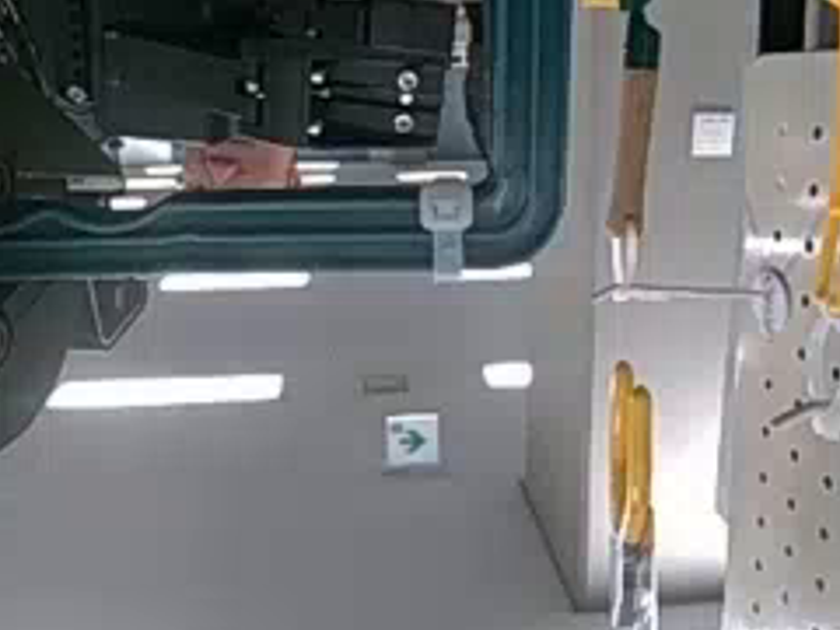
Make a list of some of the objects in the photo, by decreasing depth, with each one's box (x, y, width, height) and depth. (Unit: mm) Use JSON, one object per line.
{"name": "ceiling light", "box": [49, 374, 235, 36], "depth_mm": 3689}
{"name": "ceiling light", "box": [483, 360, 53, 28], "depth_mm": 3588}
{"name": "yellow handled tool", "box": [609, 360, 45, 186], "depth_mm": 409}

